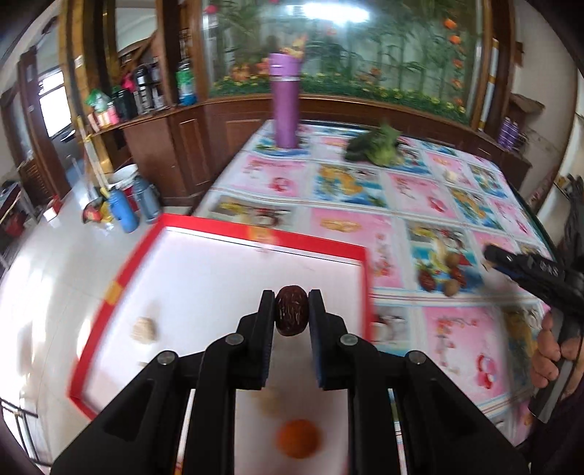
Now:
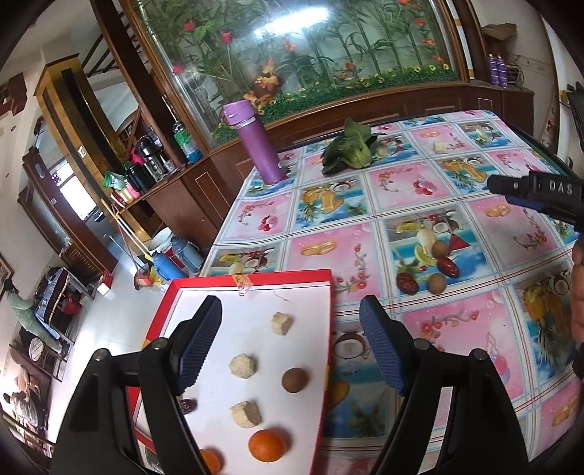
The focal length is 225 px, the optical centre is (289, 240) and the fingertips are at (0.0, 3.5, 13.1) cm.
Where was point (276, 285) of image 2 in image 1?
[303, 251]
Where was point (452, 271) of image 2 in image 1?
[461, 281]
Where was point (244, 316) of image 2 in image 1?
[257, 276]
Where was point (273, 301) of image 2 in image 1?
[295, 267]
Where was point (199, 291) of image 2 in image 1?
[194, 235]
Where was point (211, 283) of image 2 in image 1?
[215, 229]
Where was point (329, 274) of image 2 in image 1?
[363, 254]
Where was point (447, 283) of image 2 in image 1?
[457, 290]
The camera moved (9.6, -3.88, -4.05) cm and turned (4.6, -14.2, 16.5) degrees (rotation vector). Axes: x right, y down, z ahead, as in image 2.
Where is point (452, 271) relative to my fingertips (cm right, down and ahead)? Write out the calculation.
Same point in image 1: (461, 281)
Lens distortion: too large to triangulate
Depth by eye ≈ 19.8 cm
Right of the camera ≈ 17.9 cm
Down from the camera ≈ 3.3 cm
Offset = (right, down, depth) − fingertips = (17.9, 3.3, 19.8) − (0.0, 3.5, 13.1) = (17.9, -0.2, 6.7) cm
Would the fingertips close on that exact spot? no
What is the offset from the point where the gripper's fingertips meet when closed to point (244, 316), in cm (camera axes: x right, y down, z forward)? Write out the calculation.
Same point in image 1: (257, 276)
Lens distortion: small
Corrected for the turn = (257, 276) rotated by (-4.6, 14.2, -16.5) degrees = (327, 294)
Shift in x = 327 − 244 = 83 px
Pixels from centre = 327 − 289 = 38 px
Depth = (focal length × move right − pixels from centre × move ahead) / shift = (225 × 9.6 − 38 × (-4.05)) / 83 = (2160 − (-153.9)) / 83 = 2313.9 / 83 = 27.9 cm
Right of the camera ≈ -6.0 cm
Down from the camera ≈ 9.9 cm
Offset = (right, down, depth) − fingertips = (-6.0, 9.9, 27.9) − (0.0, 3.5, 13.1) = (-6.0, 6.4, 14.8) cm
Would the fingertips close on that exact spot? no
